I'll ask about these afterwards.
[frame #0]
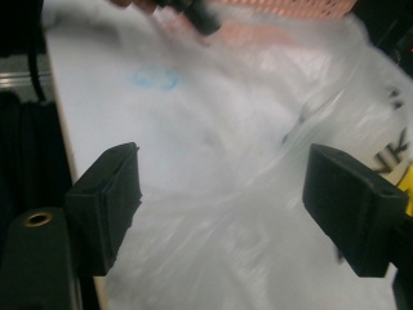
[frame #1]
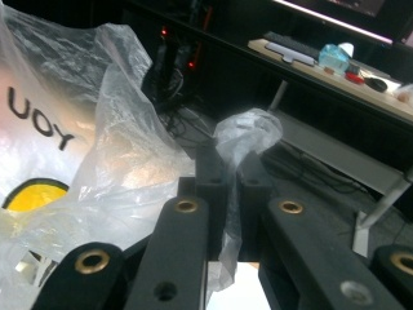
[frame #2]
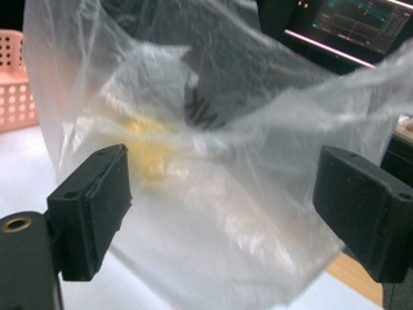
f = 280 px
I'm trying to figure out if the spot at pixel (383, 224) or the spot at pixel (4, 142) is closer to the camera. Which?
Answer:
spot at pixel (383, 224)
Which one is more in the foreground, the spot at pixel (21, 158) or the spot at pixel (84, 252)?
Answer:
spot at pixel (84, 252)
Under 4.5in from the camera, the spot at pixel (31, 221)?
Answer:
yep
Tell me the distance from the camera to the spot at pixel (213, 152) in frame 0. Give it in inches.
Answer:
10.5
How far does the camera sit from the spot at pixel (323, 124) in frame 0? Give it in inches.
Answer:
13.3
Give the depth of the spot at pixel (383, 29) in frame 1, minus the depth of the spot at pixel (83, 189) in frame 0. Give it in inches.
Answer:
44.3
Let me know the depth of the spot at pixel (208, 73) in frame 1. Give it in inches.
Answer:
76.3
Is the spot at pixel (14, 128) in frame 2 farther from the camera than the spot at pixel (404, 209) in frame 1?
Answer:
nope
